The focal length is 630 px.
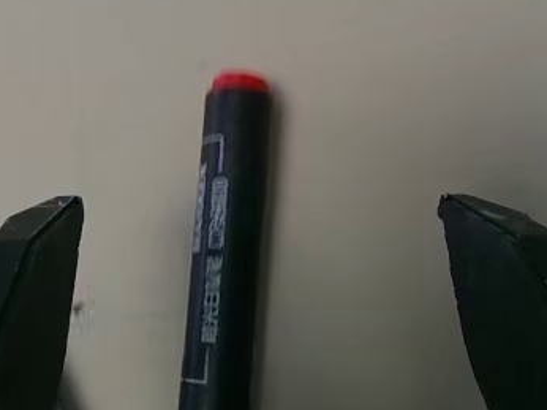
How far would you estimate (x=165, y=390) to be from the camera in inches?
6.35

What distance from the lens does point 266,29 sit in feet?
0.592

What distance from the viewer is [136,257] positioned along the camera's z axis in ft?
0.553

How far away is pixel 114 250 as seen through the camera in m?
0.169

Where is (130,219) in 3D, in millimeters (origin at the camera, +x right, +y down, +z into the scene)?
(-40, 4, 171)

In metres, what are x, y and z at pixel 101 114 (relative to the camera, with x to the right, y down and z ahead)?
(-0.050, -0.026, 0.177)

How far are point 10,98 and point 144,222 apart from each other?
0.057 meters

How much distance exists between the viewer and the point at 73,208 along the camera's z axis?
0.112 meters

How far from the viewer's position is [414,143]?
17.3 centimetres

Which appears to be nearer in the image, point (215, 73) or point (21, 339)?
point (21, 339)

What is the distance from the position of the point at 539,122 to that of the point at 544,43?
2.3cm

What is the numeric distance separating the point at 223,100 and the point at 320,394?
0.078 meters

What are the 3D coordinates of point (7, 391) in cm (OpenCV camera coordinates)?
(-3.5, 2.4, 7.9)

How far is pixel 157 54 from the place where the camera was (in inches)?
7.08

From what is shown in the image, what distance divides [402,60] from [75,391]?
0.416ft

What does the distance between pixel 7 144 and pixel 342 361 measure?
0.367 feet

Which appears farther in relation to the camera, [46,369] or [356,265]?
[356,265]

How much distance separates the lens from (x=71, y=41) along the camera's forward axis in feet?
0.594

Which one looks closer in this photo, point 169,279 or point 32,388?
point 32,388

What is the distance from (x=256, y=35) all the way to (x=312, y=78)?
0.021m

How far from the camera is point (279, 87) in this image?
177 mm
